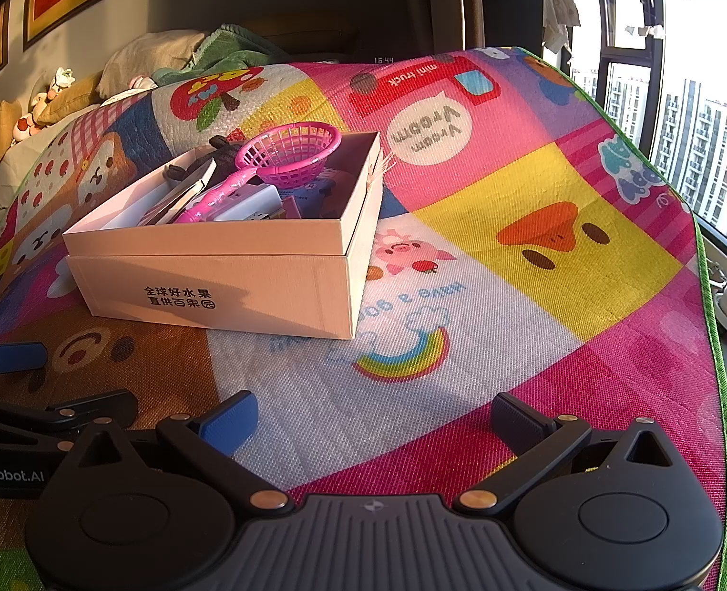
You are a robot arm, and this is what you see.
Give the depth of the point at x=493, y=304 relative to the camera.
approximately 21.5 cm

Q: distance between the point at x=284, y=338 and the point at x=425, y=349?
approximately 7.7 cm

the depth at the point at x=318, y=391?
approximately 16.3 cm

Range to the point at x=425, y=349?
approximately 18.4 cm

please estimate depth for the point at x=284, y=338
approximately 19.2 cm

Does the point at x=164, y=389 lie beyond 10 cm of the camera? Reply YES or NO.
YES

